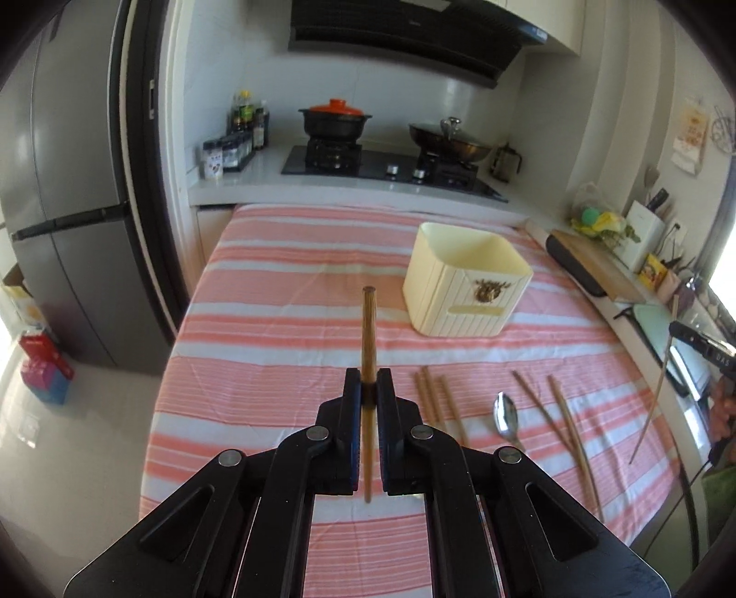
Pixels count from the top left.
Operator: Is the brown wooden chopstick located at (368, 331) set back farther from the camera than the gold emblem located at (488, 292)? Write 1 for yes and 0 for no.
Robot: 0
Operator: Is the pink-and-white striped tablecloth located at (276, 359) set back farther from the camera than the surface at (163, 485)? Write 1 for yes and 0 for no.
Robot: 1
Operator: Is the surface at (267, 142) set back farther from the camera than the surface at (331, 291)? Write 1 for yes and 0 for no.
Robot: 1
Operator: Is the surface at (193, 449) set back farther from the camera than the surface at (330, 75)? Write 1 for yes and 0 for no.
Robot: 0
Operator: Along the viewing direction, how far away is the surface at (438, 374) in cm?
Robot: 36.2
Operator: distance from camera to the surface at (459, 365) in cm?
Robot: 37.7
